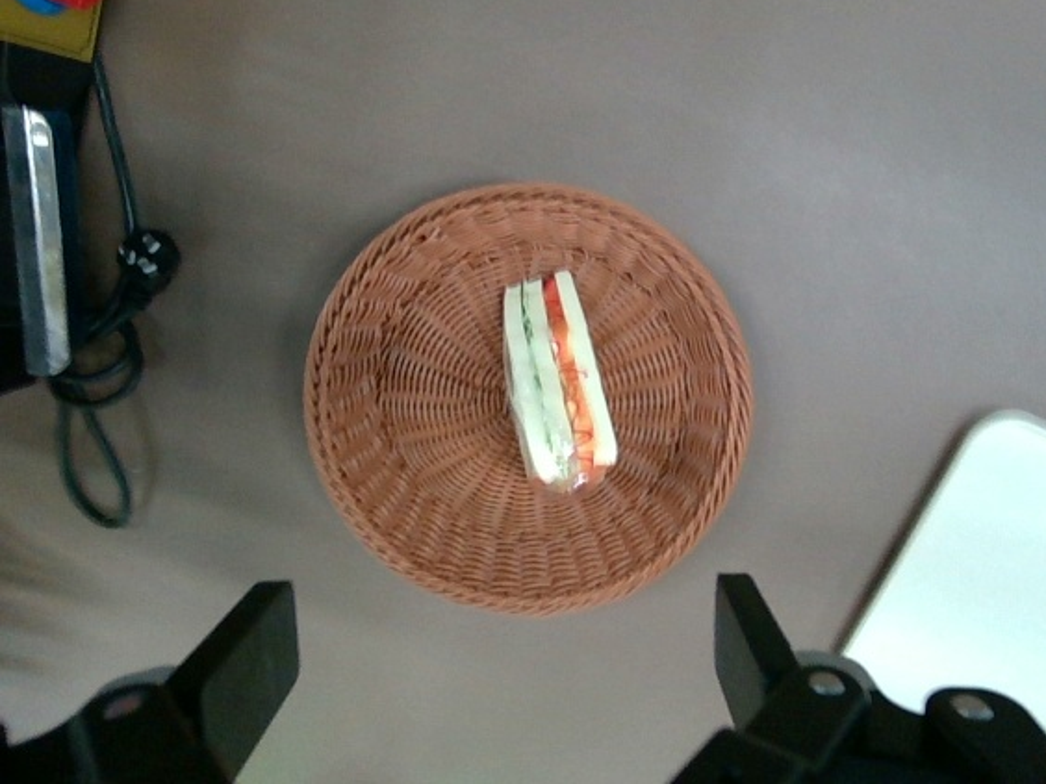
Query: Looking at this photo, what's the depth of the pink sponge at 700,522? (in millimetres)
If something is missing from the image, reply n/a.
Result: n/a
Query: Find any tray and give the pixel. If something is missing from the image, reply n/a.
Result: 1039,599
Query: Can you see the basket? True or false?
Result: true
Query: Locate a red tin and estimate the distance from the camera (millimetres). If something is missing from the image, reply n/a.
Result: n/a
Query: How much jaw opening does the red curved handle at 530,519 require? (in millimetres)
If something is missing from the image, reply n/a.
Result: n/a
